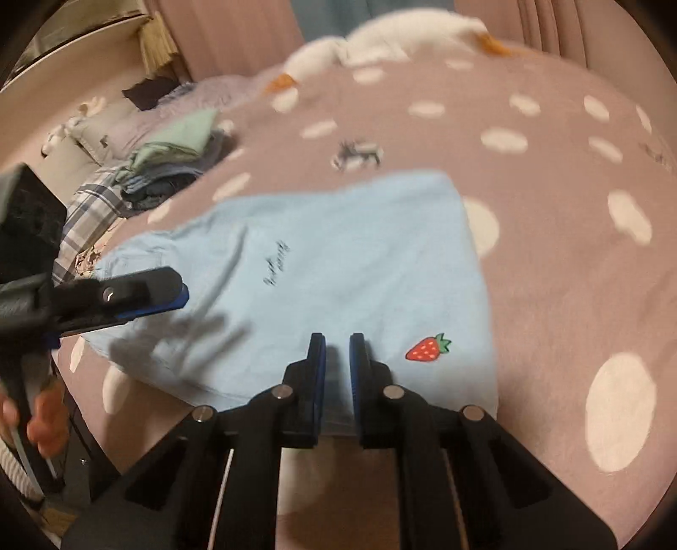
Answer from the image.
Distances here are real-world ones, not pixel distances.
The direct distance between the spot at pixel <277, 375> and the spot at pixel <353, 297> works out to 6 centimeters.
A straight line from the spot at pixel <558, 306> to the spot at pixel <179, 88> would be 170 centimeters long.
Of the spot at pixel <467, 308> and the spot at pixel <179, 88>, the one in front from the camera's view is the spot at pixel <467, 308>.
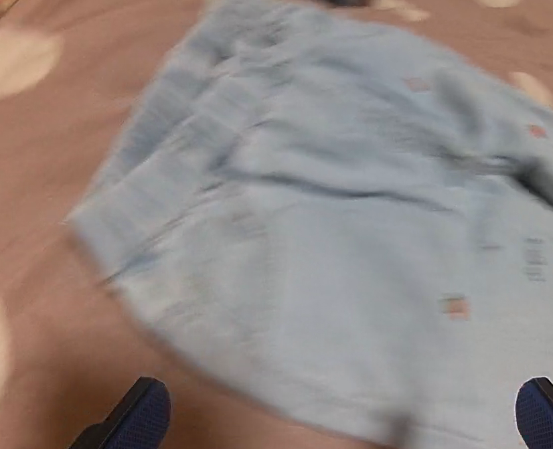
The direct distance between the spot at pixel <9, 282> and the spot at pixel <398, 422> works out to 17 centimeters.
A straight line from the spot at pixel <182, 263> to the spot at pixel <404, 99> would be 19 centimeters long.
Of the spot at pixel <182, 263> and the spot at pixel <510, 140>, the one in front from the camera's view is the spot at pixel <182, 263>.
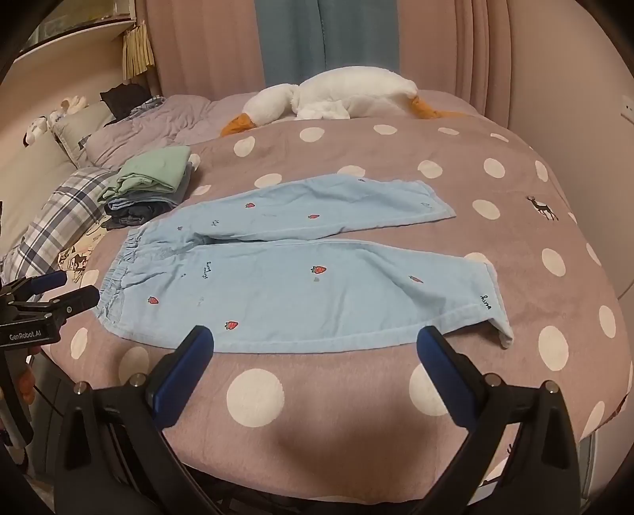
The direct distance between the spot at pixel <205, 146> and the spot at pixel <235, 333> works out to 62 centimeters.
A straight line from the spot at pixel <304, 159> to the spot at pixel <272, 145> would be 10 centimeters long.
Of the spot at pixel <272, 145> and the spot at pixel <205, 273>, the one in front from the camera's view is the spot at pixel <205, 273>.
